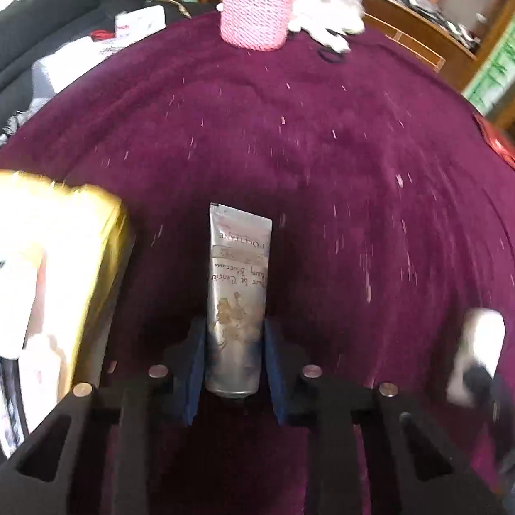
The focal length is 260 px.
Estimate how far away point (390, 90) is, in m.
0.218
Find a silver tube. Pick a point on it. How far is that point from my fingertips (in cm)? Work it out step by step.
Where the fingertips would meet: pixel (234, 322), depth: about 13.1 cm
Silver tube: pixel (238, 235), depth: about 12.4 cm
Forward = object depth - fingertip depth = 12.4 - 13.1 = -0.7 cm
Right of the fingertips: about 0.2 cm
Down from the fingertips: about -4.5 cm
Distance = sqrt(forward^2 + right^2 + down^2) = sqrt((-0.7)^2 + 0.2^2 + (-4.5)^2) = 4.6 cm
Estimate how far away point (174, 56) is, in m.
0.194
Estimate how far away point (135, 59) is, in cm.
19.0
